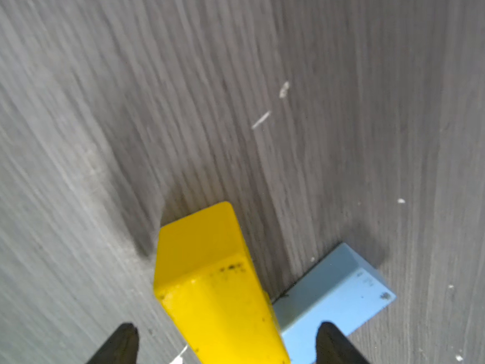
From the camera's view, is it false that the blue cube at 343,292 is to the right of the gripper? No.
If this photo were rotated 90 degrees counterclockwise, would the blue cube at 343,292 end up above or below the yellow brick at 212,296? Above.
